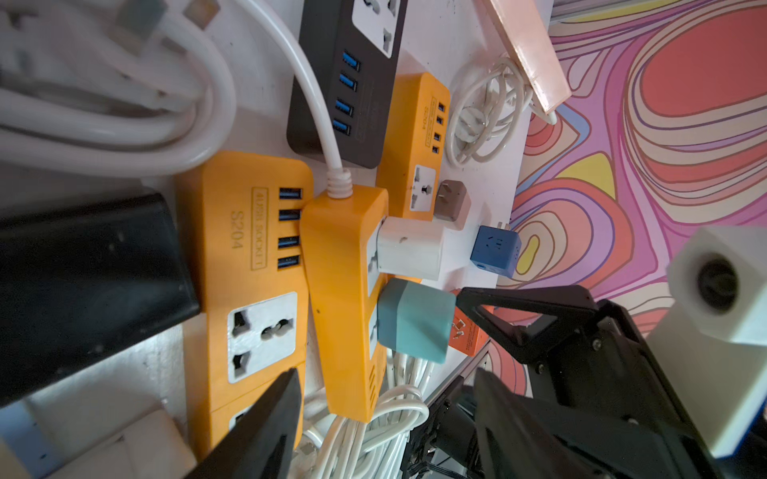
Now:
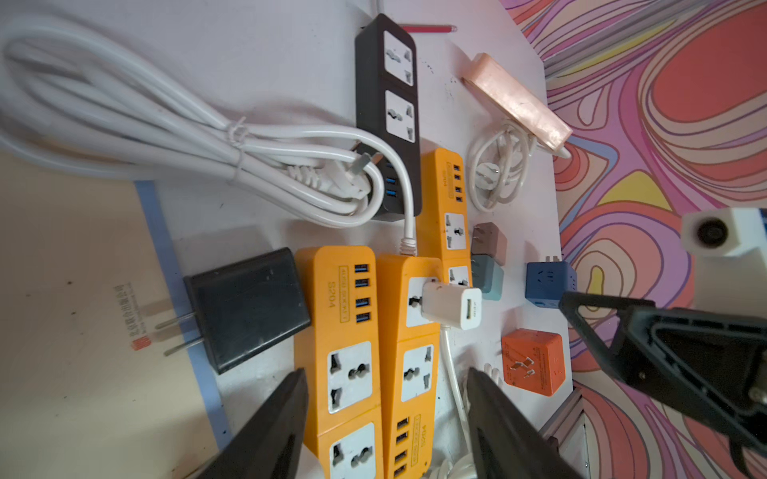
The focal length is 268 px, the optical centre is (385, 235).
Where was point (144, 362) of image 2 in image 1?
out of view
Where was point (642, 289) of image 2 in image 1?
[568, 262]
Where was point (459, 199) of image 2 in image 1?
[436, 149]
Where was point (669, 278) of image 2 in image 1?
[592, 256]
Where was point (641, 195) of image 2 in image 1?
[595, 178]
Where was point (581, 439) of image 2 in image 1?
hidden
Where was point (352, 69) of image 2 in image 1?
out of view
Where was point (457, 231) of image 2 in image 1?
[424, 189]
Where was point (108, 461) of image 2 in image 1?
out of view
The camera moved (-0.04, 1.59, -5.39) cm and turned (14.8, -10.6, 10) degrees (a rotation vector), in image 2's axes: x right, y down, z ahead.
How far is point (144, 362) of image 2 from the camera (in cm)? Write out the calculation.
In image 1: out of view, so can't triangulate
Depth ≈ 12.8 cm
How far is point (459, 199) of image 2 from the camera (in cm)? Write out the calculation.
In image 1: (436, 149)
Lens distortion: small
Corrected for the turn = (436, 149) rotated by (-14.8, 10.6, -10) degrees = (476, 207)
Shift in x = 476 - 459 = 17 px
Pixels from centre = 476 - 385 = 91 px
Depth = (focal length × move right - pixels from centre × move ahead) / shift = (268 × (-0.04) - 91 × (-5.39)) / 17 = (-10.72 - (-490.49)) / 17 = 479.77 / 17 = 28.2 cm
